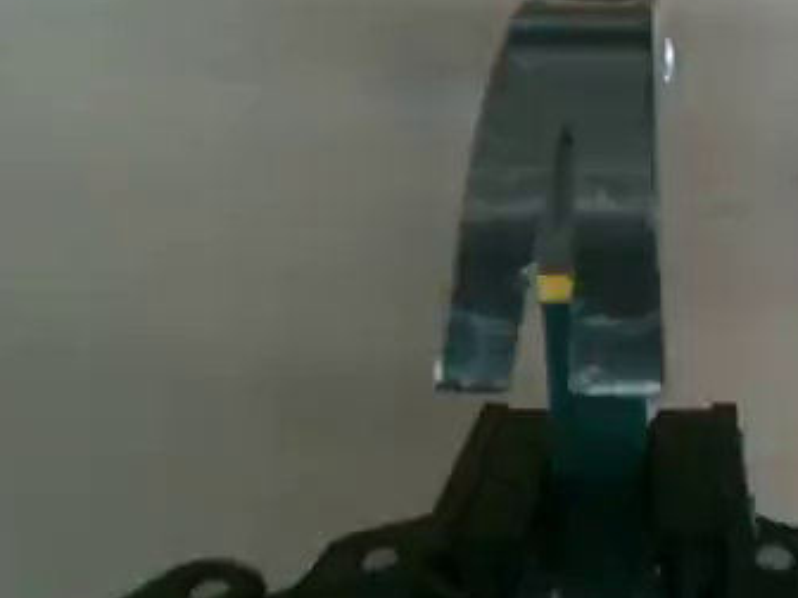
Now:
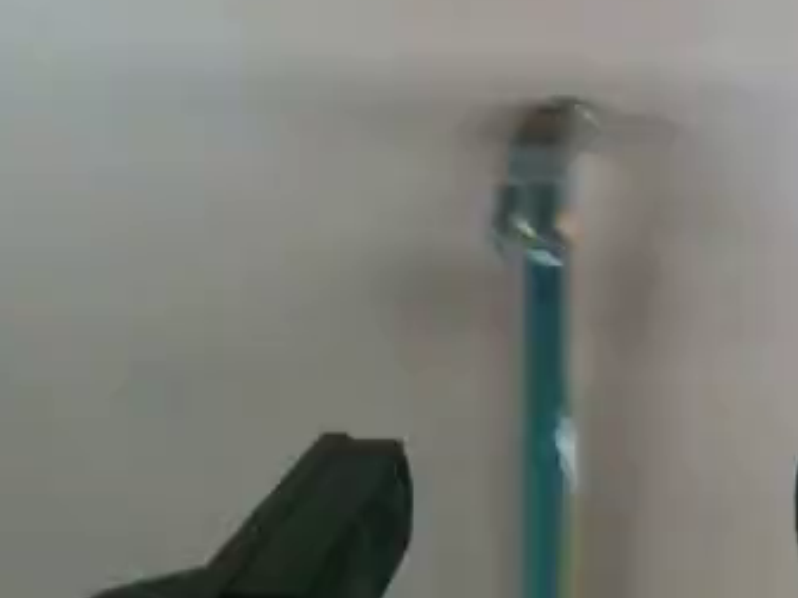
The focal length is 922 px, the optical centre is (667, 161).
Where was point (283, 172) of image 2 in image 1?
out of view
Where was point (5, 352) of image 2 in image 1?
out of view
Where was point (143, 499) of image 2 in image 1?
out of view
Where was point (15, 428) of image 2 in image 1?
out of view
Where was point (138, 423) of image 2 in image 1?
out of view
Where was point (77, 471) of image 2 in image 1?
out of view
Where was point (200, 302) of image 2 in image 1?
out of view
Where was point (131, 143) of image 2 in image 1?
out of view
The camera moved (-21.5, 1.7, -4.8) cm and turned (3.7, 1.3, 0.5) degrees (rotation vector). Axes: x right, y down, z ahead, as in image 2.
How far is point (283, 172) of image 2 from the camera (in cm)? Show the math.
In image 1: out of view, so can't triangulate
Depth by eye ≈ 40.3 cm
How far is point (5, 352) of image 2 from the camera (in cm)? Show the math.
In image 1: out of view, so can't triangulate
Depth by eye ≈ 41.4 cm
